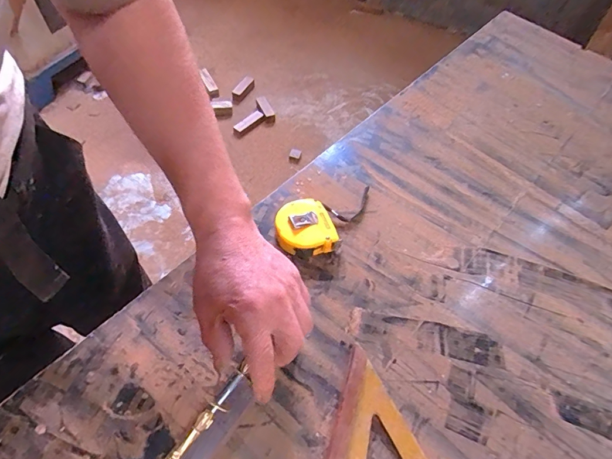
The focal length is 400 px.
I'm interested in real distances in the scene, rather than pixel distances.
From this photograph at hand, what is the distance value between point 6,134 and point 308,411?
0.360 meters

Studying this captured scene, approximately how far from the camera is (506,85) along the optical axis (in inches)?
26.25

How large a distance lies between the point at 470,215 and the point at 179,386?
0.401 m

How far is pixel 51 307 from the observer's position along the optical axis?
1.511 feet

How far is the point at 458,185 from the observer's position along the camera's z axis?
1.786 feet

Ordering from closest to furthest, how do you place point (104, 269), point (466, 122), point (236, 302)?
point (236, 302)
point (104, 269)
point (466, 122)

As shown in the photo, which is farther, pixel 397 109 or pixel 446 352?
pixel 397 109

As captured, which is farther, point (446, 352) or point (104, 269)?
point (104, 269)

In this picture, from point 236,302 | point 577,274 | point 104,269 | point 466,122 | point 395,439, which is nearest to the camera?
point 236,302

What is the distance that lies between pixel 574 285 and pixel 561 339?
76mm

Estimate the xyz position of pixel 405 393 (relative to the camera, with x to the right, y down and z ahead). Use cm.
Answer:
(9.9, 16.3, 39.4)

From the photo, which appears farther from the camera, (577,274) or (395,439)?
(577,274)

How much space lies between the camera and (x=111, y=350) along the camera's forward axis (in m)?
0.399

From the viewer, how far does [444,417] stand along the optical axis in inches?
15.13

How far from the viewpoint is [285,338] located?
0.335 m

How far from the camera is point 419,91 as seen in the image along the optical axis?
0.650m

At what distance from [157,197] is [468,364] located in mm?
1219

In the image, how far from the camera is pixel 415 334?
1.403ft

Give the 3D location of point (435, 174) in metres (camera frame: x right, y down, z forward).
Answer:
(0.180, -0.077, 0.553)

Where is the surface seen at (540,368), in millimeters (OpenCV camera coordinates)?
(246, 146, 415)

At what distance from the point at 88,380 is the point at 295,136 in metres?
1.315

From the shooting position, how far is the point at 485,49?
72.7cm

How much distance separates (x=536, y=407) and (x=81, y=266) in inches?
20.99
